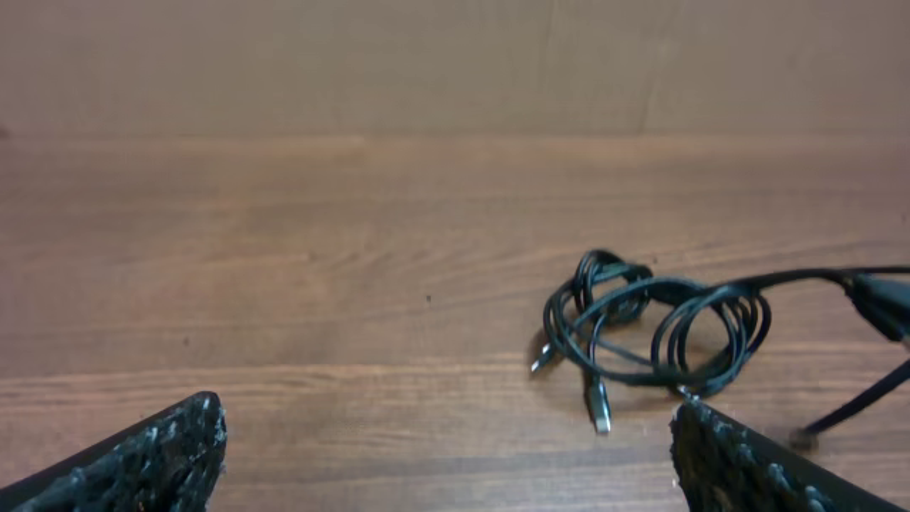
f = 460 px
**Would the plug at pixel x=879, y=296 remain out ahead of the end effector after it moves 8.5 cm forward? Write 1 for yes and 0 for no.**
1

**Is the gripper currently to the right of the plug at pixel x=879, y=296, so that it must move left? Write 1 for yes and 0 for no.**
0

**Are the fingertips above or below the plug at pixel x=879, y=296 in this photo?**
below

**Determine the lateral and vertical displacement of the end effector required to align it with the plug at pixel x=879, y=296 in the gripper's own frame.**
right 20.3 cm, down 4.2 cm

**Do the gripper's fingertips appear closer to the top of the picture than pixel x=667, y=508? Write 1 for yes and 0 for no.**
1

